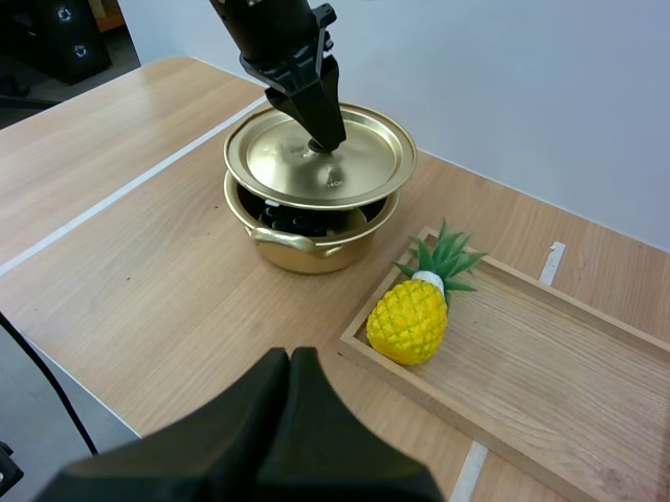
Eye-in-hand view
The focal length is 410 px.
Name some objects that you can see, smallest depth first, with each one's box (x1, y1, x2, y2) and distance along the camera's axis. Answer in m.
black object: [210, 0, 347, 153]; 0.263 m
yellow toy pineapple: [366, 222, 486, 365]; 0.297 m
wooden tray: [339, 257, 670, 502]; 0.325 m
gold metal pot: [224, 173, 399, 274]; 0.363 m
black object: [0, 0, 111, 84]; 1.618 m

